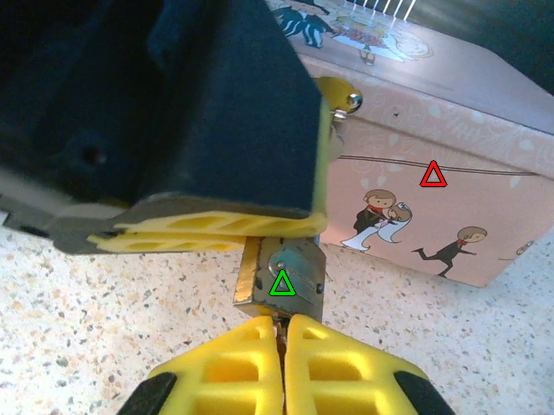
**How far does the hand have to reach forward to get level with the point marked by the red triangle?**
~69 mm

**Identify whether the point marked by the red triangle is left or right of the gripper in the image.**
Right

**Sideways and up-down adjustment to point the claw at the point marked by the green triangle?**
Left 0 mm, then up 15 mm

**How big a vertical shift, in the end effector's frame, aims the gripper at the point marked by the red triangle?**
Up 23 mm

